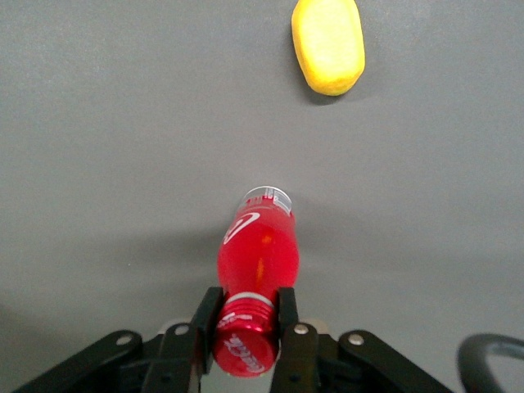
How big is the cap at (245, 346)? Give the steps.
True size ≈ 3.1 cm
Edge pixels: (245, 295), (245, 377)
Size in the image = 377 - 295 = 82 px
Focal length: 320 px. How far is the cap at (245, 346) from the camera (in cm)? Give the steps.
Depth = focal length · true size / size in the image = 320 · 3.1 / 82 = 12.1 cm
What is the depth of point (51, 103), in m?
0.286
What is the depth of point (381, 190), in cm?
29.4
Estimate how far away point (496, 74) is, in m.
0.267
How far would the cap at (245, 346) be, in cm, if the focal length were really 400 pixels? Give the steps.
Depth = focal length · true size / size in the image = 400 · 3.1 / 82 = 15.1 cm
